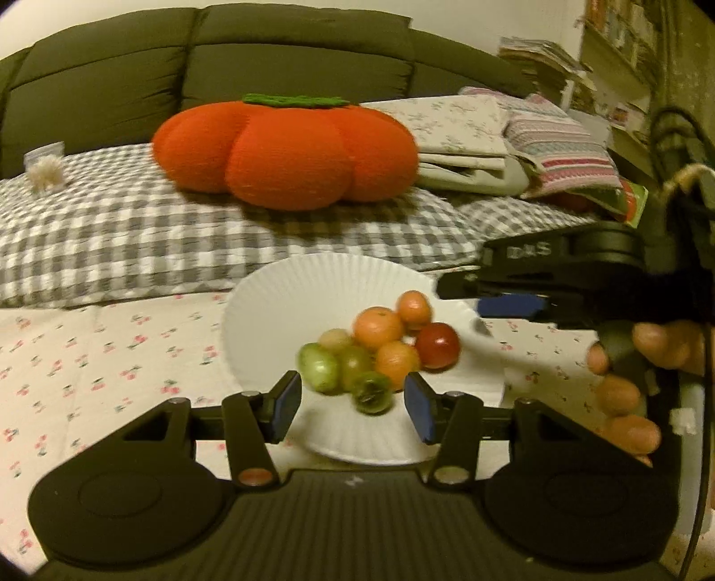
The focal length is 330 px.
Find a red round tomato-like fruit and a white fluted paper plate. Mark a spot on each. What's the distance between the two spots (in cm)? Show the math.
Red round tomato-like fruit: at (437, 345), depth ≈ 22.9 cm
White fluted paper plate: at (277, 304), depth ≈ 25.6 cm
Gap across the image ≈ 12.2 cm
Depth gap = 25.6 − 22.9 = 2.7 cm
Total distance = √(gap across the image² + depth gap²) = √(12.2² + 2.7²) = 12.5 cm
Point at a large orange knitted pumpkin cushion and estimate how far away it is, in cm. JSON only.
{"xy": [286, 154], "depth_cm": 28.5}
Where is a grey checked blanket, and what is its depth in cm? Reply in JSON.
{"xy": [134, 233], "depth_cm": 27.4}
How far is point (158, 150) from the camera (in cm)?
32.8
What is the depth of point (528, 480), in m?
0.054
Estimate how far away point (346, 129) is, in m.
0.326
